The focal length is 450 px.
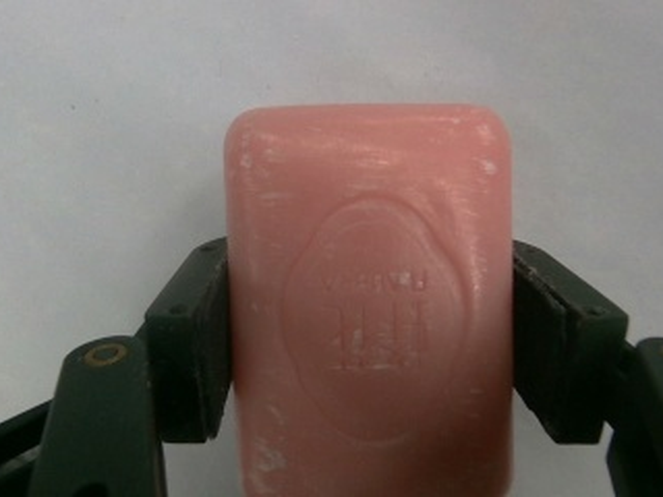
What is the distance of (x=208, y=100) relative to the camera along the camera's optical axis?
0.104 metres

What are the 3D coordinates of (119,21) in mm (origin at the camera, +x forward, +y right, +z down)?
(104, -49, -53)

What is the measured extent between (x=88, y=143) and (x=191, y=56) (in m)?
0.032

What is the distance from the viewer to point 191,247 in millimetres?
105

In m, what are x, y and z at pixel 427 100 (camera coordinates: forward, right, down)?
(0.102, 0.022, -0.034)

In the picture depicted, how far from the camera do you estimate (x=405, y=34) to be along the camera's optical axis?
0.102 m

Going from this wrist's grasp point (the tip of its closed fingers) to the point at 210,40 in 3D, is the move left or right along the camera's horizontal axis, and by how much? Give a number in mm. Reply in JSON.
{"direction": "left", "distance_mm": 36}

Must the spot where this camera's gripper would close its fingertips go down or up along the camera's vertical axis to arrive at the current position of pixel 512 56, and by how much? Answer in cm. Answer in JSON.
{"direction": "up", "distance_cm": 5.0}

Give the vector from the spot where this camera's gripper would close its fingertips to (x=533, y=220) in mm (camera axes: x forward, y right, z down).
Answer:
(-10, 38, -13)

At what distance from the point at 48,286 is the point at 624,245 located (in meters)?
0.135

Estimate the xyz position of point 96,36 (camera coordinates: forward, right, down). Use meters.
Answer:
(0.104, -0.055, -0.050)

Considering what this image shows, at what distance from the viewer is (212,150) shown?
104 mm

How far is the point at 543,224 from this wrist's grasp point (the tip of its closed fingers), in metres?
0.043

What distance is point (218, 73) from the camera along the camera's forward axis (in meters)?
0.103

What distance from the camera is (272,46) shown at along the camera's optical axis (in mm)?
103

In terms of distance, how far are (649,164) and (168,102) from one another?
11.0cm

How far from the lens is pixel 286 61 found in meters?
0.103

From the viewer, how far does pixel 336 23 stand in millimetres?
102

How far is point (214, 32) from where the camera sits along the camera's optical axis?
4.05 inches

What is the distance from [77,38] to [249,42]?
1.60 inches

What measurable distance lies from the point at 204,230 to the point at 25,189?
0.144 ft
